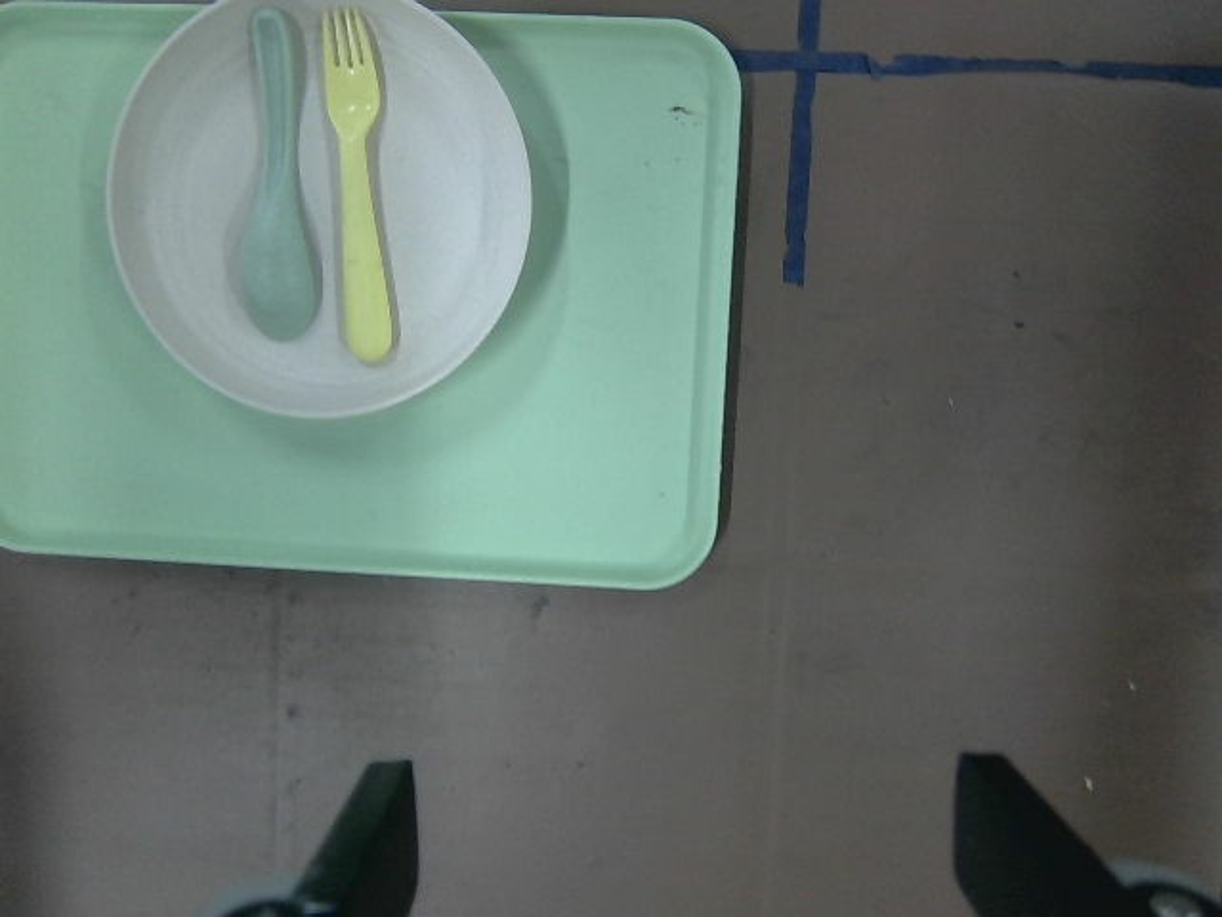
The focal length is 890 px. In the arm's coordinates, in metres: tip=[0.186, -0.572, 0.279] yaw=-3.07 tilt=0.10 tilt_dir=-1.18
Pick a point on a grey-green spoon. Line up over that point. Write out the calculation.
Grey-green spoon: pixel (277, 253)
Going straight down, the gripper lands at: (664, 575)
Offset right in the image ≈ -0.181 m
Offset up in the image ≈ 0.160 m
Image right, in the arm's axes = (cos(yaw), sin(yaw)) = (cos(-3.07), sin(-3.07)) = (-0.997, -0.072)
Image up, in the arm's axes = (-sin(yaw), cos(yaw)) = (0.072, -0.997)
Move = offset right × image right + offset up × image up = -0.181 × (-0.997, -0.072) + 0.160 × (0.072, -0.997) = (0.192, -0.146) m
Target = tip + move = (0.186, -0.572) + (0.192, -0.146) = (0.378, -0.718) m
Length of the move = √(0.192² + (-0.146)²) = 0.241 m
Lined up before the move (within 0.02 m)? 0.241 ≥ 0.02, so no
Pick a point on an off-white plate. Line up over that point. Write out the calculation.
Off-white plate: pixel (447, 151)
Going straight down, the gripper lands at: (664, 575)
Offset right in the image ≈ -0.098 m
Offset up in the image ≈ 0.206 m
Image right, in the arm's axes = (cos(yaw), sin(yaw)) = (cos(-3.07), sin(-3.07)) = (-0.997, -0.072)
Image up, in the arm's axes = (-sin(yaw), cos(yaw)) = (0.072, -0.997)
Move = offset right × image right + offset up × image up = -0.098 × (-0.997, -0.072) + 0.206 × (0.072, -0.997) = (0.113, -0.198) m
Target = tip + move = (0.186, -0.572) + (0.113, -0.198) = (0.299, -0.770) m
Length of the move = √(0.113² + (-0.198)²) = 0.228 m
Lined up before the move (within 0.02 m)? 0.228 ≥ 0.02, so no
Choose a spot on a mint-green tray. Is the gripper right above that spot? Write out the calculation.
Mint-green tray: pixel (562, 459)
Going straight down, the gripper lands at: (664, 575)
Offset right in the image ≈ -0.048 m
Offset up in the image ≈ 0.058 m
Image right, in the arm's axes = (cos(yaw), sin(yaw)) = (cos(-3.07), sin(-3.07)) = (-0.997, -0.072)
Image up, in the arm's axes = (-sin(yaw), cos(yaw)) = (0.072, -0.997)
Move = offset right × image right + offset up × image up = -0.048 × (-0.997, -0.072) + 0.058 × (0.072, -0.997) = (0.052, -0.054) m
Target = tip + move = (0.186, -0.572) + (0.052, -0.054) = (0.238, -0.626) m
Length of the move = √(0.052² + (-0.054)²) = 0.075 m
Lined up (within 0.02 m)? 0.075 ≥ 0.02, so no
